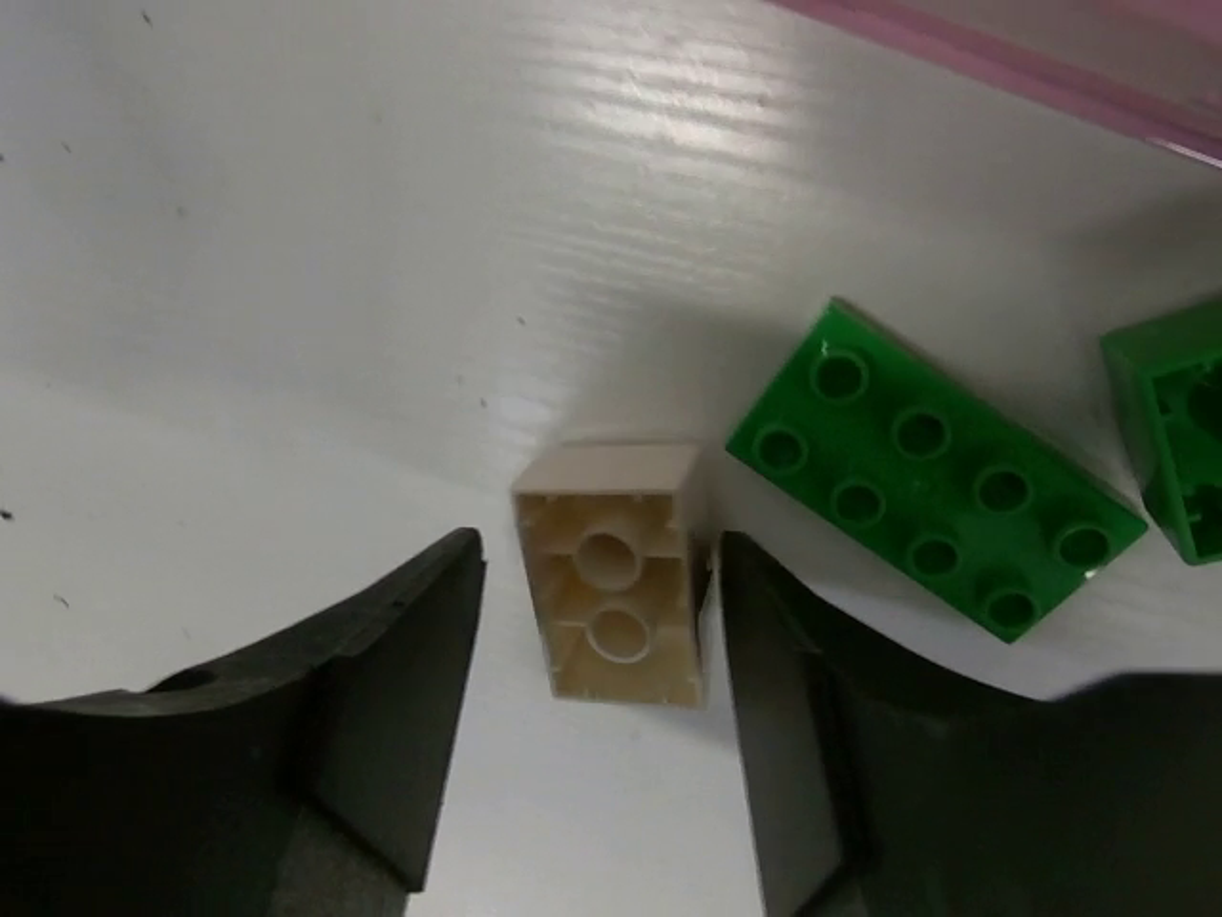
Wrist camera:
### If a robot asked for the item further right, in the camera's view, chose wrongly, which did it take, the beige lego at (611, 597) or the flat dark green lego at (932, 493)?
the beige lego

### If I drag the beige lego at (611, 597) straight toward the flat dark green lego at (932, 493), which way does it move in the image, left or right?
right

